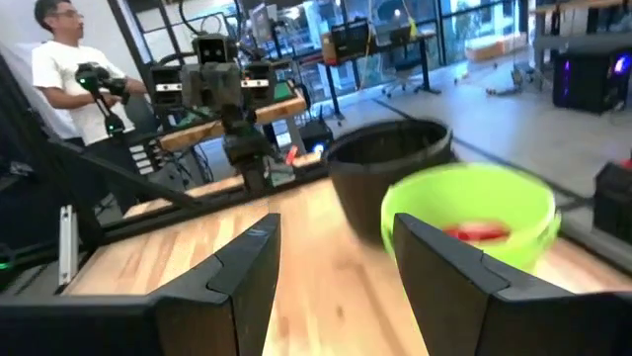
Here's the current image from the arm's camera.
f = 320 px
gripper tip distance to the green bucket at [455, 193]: 12.0 inches
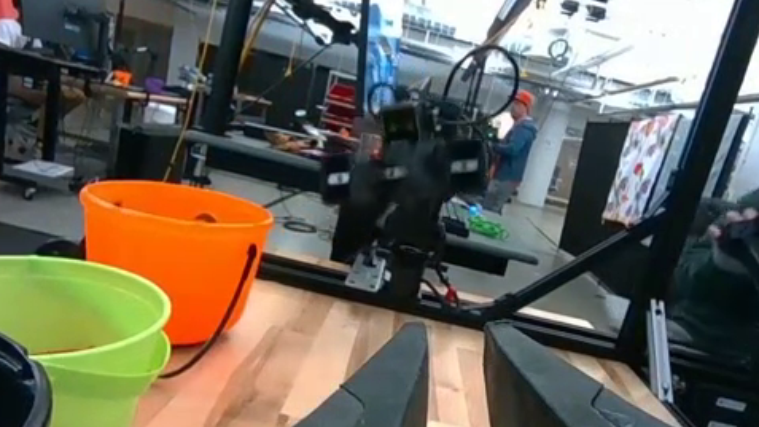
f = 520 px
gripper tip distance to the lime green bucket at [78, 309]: 13.9 inches
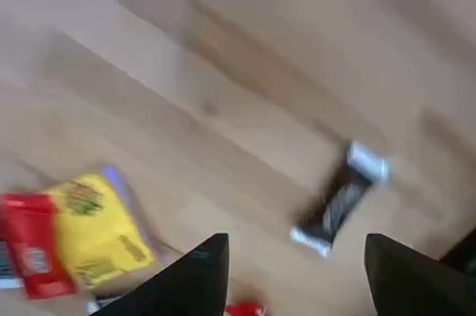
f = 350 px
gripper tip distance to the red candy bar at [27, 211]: 8.2 inches
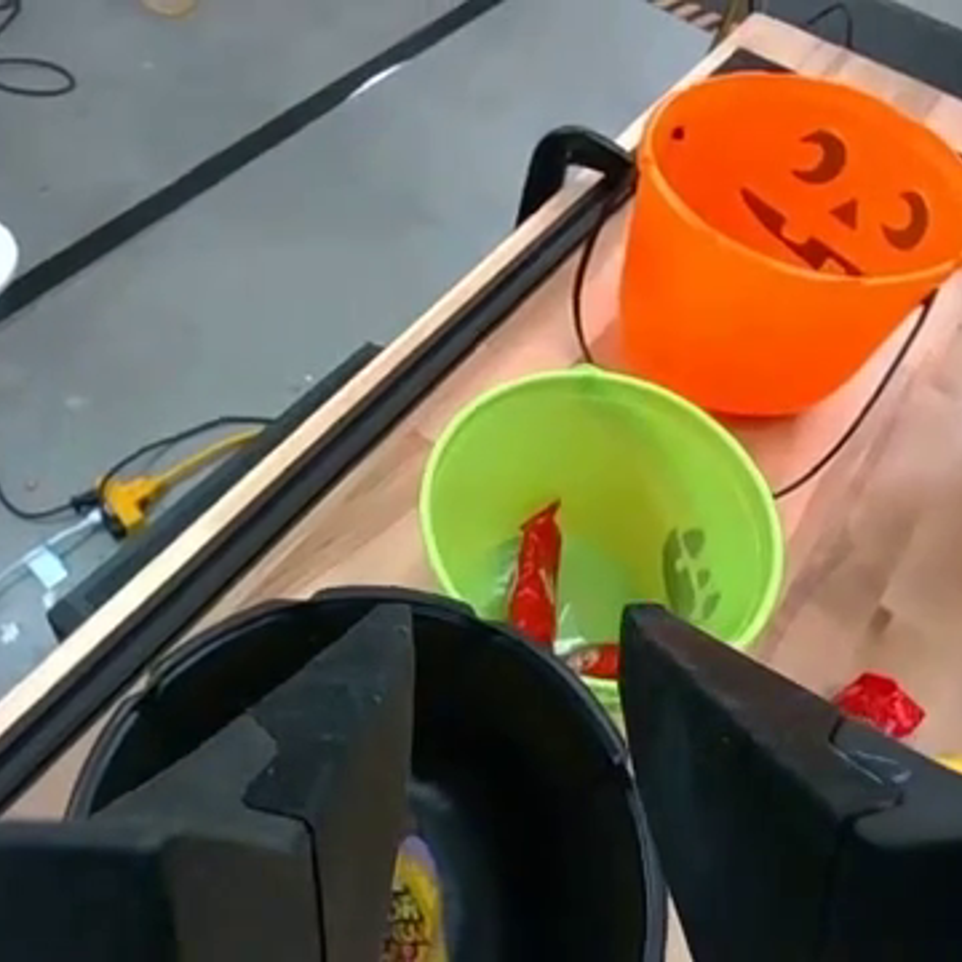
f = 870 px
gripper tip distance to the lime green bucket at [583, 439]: 12.2 inches
